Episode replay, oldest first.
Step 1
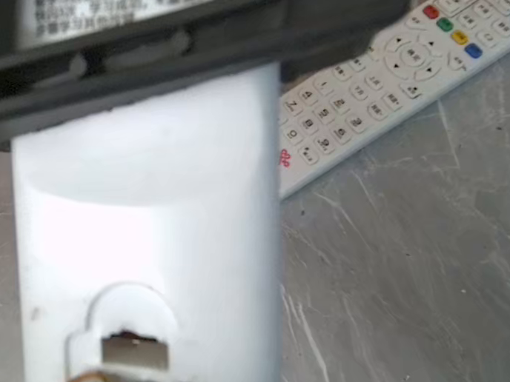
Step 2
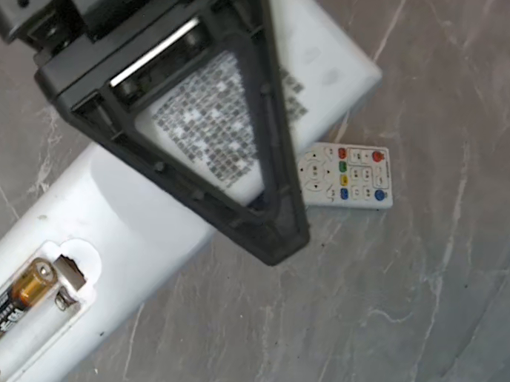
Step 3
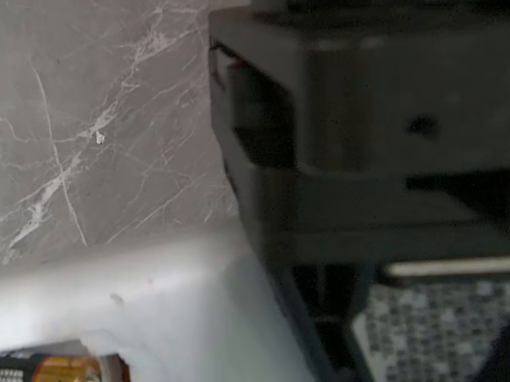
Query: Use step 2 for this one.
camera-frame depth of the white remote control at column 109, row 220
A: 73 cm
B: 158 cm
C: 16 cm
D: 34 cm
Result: C
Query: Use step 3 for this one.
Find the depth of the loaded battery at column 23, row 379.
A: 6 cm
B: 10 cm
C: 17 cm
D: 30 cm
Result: B
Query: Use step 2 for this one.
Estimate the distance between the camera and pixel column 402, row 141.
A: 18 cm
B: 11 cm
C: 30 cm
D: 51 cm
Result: D
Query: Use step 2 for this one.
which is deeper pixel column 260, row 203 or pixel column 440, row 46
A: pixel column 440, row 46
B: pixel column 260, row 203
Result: A
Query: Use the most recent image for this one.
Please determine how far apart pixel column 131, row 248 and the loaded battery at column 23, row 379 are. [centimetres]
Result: 4 cm
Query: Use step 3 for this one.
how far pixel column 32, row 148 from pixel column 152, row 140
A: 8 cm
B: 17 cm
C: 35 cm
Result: A
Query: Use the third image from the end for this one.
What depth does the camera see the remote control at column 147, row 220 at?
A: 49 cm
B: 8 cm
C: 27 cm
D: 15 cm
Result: B
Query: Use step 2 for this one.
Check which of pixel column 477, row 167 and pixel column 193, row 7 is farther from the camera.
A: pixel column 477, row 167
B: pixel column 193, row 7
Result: A
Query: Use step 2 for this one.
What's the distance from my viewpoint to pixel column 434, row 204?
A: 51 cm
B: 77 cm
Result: A
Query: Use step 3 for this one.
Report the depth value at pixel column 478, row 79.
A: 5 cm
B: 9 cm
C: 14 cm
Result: A
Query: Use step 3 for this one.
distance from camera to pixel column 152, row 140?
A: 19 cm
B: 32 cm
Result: B
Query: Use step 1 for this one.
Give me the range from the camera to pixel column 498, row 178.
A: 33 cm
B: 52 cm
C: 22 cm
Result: A
